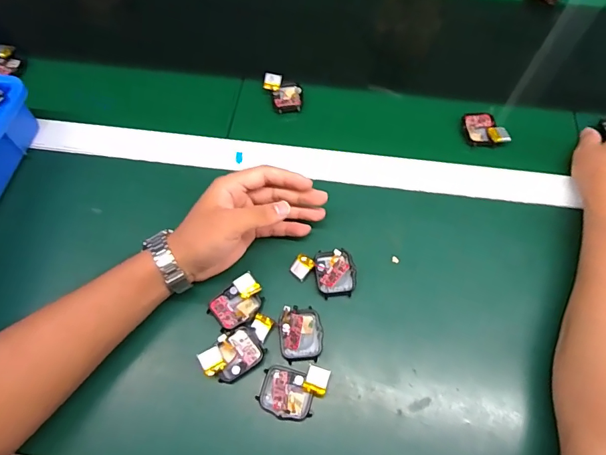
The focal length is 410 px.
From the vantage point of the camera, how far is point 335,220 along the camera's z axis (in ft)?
1.410

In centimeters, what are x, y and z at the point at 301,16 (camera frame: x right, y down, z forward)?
(-0.4, -55.6, 109.3)

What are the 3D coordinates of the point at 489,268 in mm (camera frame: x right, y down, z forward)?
(180, 40, 399)

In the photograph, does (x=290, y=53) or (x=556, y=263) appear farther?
(x=290, y=53)

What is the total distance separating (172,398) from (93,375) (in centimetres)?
7.0

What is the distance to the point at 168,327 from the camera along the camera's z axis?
14.96 inches

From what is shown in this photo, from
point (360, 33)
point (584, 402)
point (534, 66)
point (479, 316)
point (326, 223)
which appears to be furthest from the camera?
point (360, 33)

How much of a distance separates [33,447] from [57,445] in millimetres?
20

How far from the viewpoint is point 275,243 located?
0.419 meters

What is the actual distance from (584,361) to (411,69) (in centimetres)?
94.3

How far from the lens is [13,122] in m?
0.427

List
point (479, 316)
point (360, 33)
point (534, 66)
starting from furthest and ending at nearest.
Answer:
point (360, 33) → point (534, 66) → point (479, 316)

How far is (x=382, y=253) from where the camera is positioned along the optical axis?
1.366 ft

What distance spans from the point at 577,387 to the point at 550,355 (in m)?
0.037

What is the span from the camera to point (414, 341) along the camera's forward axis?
381mm

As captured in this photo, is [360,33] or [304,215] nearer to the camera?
[304,215]

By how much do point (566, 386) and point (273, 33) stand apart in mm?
1060

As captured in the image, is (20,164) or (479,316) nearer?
(479,316)

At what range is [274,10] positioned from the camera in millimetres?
1084

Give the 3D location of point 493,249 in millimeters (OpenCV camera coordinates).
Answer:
(188, 22, 408)

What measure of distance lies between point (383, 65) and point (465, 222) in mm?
824

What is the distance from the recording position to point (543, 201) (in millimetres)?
430

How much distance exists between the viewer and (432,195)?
447 mm
